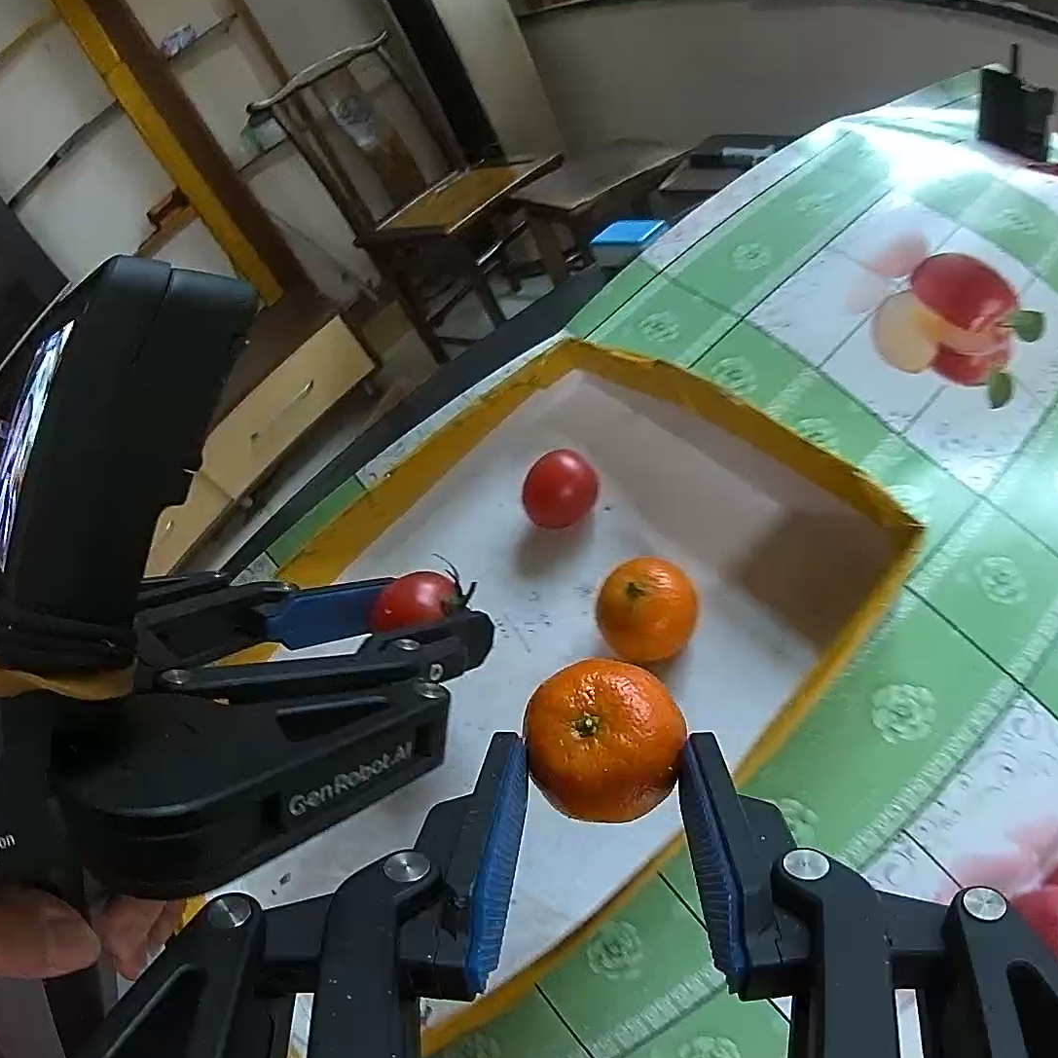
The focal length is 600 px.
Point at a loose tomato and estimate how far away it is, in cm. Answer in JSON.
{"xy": [562, 489], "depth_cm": 23.4}
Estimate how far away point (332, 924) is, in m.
0.064
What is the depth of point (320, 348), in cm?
144.9
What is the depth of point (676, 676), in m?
0.212
